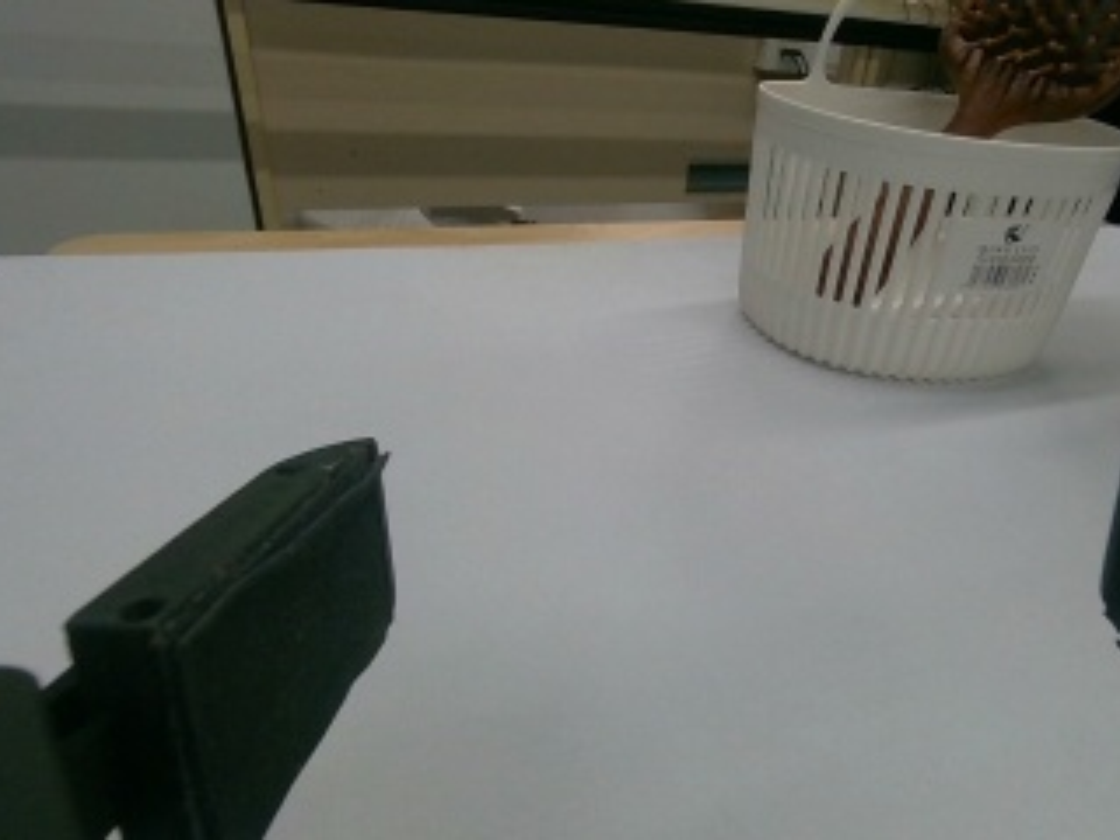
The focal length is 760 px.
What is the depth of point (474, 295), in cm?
35.8
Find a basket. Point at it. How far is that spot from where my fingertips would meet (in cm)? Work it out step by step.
Where the fingertips would meet: at (730, 470), depth ≈ 11.4 cm
Basket: at (918, 232), depth ≈ 28.4 cm
Ahead = object depth − fingertip depth = 28.4 − 11.4 = 17.0 cm
Right of the fingertips ≈ 8.5 cm
Down from the fingertips ≈ -7.8 cm
Straight-line distance = √(ahead² + right² + down²) = √(17.0² + 8.5² + (-7.8)²) = 20.5 cm
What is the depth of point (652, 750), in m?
0.162
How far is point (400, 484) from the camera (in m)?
0.232
